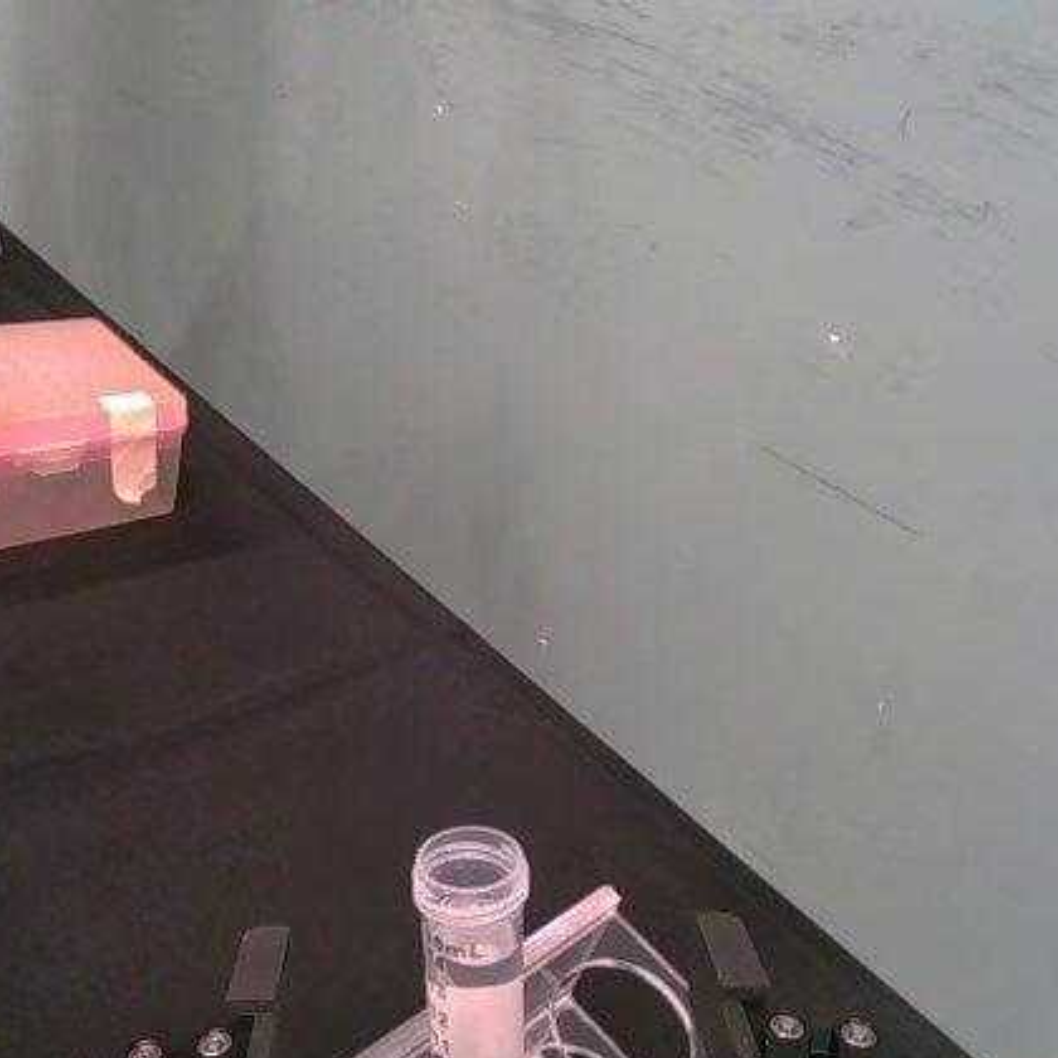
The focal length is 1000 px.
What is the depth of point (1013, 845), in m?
0.631
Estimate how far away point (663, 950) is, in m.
0.306
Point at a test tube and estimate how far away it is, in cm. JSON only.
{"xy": [472, 875], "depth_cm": 16.5}
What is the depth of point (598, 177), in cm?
71.4
